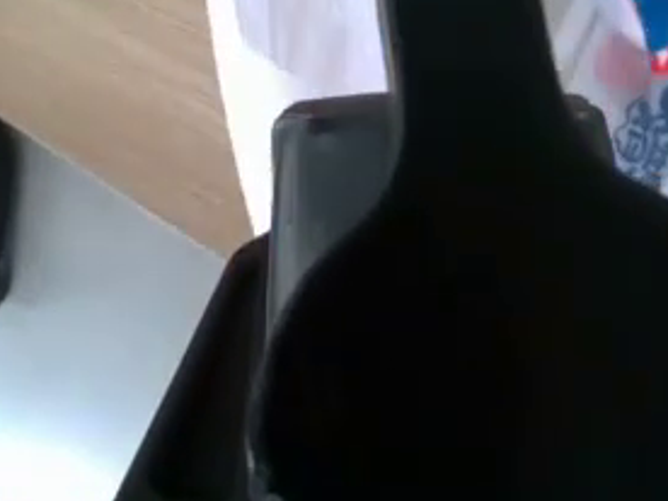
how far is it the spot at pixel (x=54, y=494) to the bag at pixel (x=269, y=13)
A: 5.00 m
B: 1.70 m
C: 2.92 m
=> B
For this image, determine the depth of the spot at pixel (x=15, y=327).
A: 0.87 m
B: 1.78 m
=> B
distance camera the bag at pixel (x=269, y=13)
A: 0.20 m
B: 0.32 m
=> A
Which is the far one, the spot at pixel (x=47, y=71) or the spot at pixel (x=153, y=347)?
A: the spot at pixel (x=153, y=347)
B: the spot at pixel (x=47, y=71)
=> A
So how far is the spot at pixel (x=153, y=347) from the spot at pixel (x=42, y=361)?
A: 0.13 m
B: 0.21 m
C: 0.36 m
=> C
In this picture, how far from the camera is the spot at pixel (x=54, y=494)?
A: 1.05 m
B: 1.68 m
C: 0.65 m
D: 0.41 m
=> B
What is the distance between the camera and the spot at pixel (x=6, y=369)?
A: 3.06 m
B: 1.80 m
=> B
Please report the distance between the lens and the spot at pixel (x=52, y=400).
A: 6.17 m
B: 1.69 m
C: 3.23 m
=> B
